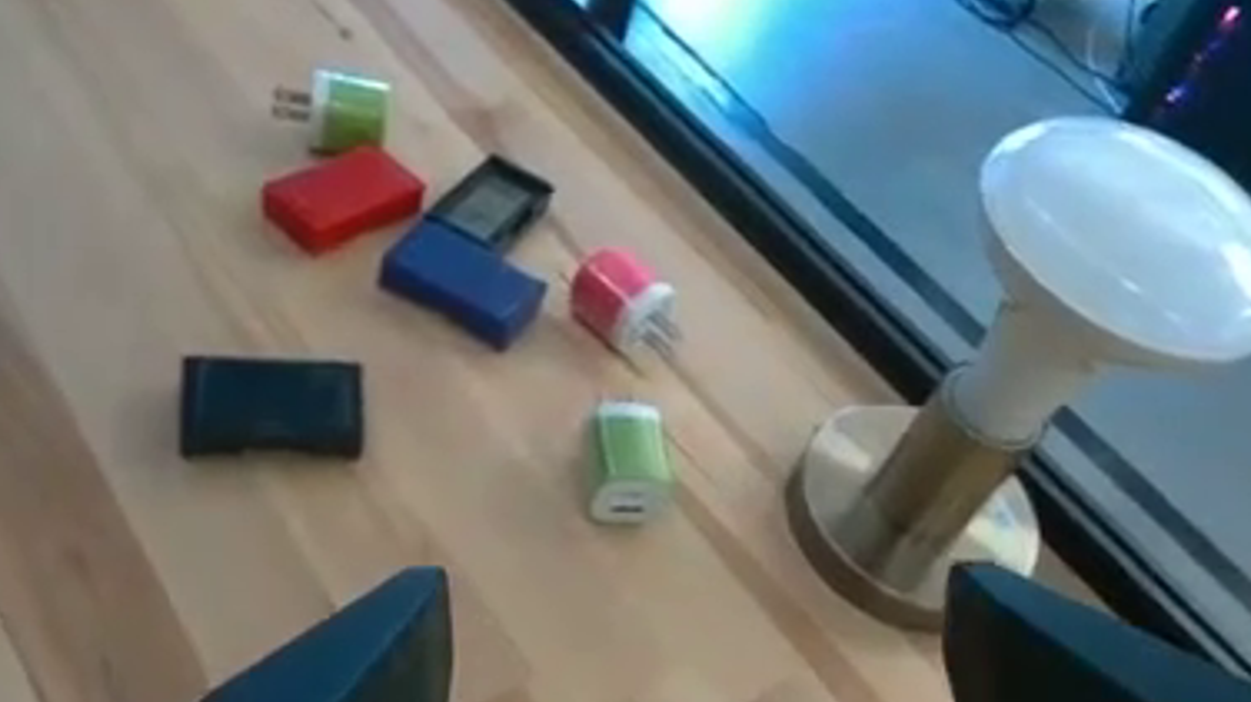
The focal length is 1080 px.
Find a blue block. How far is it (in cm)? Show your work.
Pixel: (444, 271)
Edges: (394, 246), (532, 319)
Span in pixels = √((532 - 394)² + (319 - 246)²) = 156 px
True span ≈ 6.5 cm
Distance = focal length × true span / span in pixels = 1080 × 6.5 / 156 = 45.0 cm
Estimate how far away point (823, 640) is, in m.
0.393
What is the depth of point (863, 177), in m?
2.330
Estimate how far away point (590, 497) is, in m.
0.393
